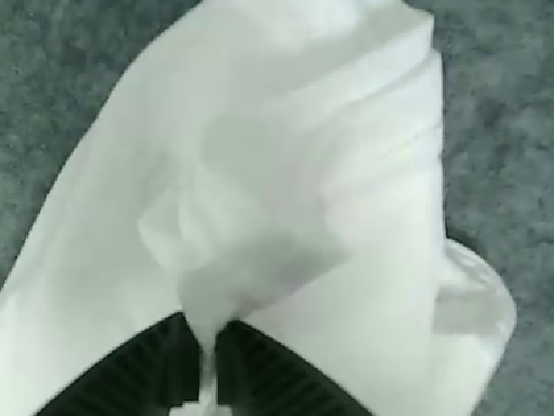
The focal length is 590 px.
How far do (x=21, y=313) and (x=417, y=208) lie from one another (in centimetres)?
10.0

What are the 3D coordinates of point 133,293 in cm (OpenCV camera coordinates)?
(-3.5, 2.1, 14.2)

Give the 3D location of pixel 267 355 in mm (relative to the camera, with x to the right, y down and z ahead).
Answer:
(-2, 28, 113)

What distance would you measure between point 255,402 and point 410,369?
0.159 feet

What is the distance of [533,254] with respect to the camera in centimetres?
15.7

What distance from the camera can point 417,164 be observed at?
0.130 metres

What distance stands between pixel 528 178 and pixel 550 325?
3.9cm

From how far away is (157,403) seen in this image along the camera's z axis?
104 mm

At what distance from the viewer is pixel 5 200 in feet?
0.530

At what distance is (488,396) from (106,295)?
0.105 meters

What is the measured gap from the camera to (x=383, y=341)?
13.4 cm

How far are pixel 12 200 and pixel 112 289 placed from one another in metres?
0.044

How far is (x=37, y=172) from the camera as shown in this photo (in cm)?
16.0

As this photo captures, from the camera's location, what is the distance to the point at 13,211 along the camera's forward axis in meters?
0.162

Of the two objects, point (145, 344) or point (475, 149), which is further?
point (475, 149)

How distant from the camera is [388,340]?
0.441ft

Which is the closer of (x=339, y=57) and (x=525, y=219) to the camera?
(x=339, y=57)

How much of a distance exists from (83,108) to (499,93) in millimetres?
106

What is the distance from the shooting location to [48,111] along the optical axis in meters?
0.158

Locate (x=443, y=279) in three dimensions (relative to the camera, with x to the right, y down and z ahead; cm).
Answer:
(3.9, 1.7, 14.1)

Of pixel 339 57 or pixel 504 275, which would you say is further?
pixel 504 275
